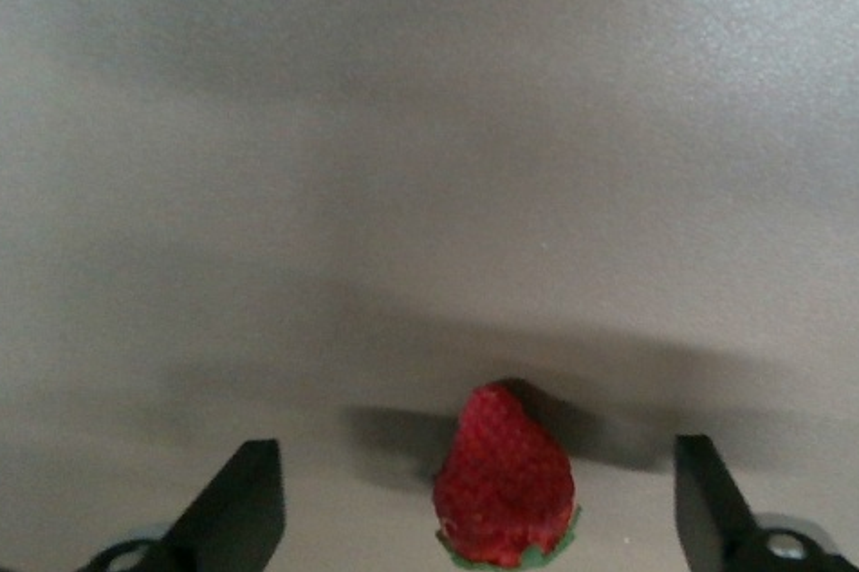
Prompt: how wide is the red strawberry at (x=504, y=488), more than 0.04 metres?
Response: No

